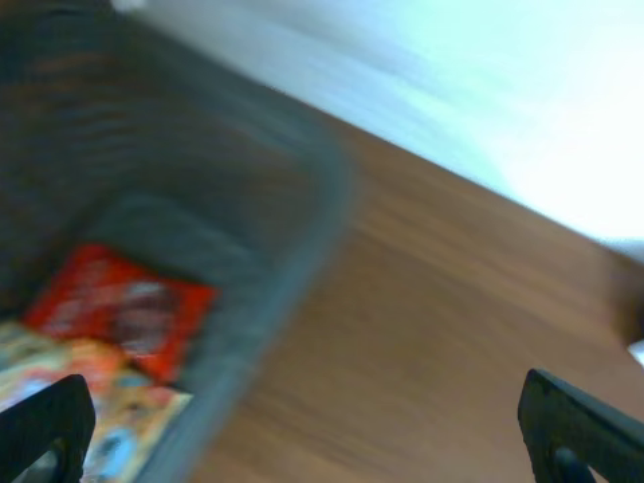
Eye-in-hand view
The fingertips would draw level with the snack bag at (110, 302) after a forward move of 32 centimetres.
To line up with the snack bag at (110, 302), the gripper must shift left.
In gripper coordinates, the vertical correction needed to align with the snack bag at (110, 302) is 19 centimetres down.
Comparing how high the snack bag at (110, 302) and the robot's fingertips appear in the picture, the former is higher.
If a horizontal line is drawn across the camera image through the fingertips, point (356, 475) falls below it.
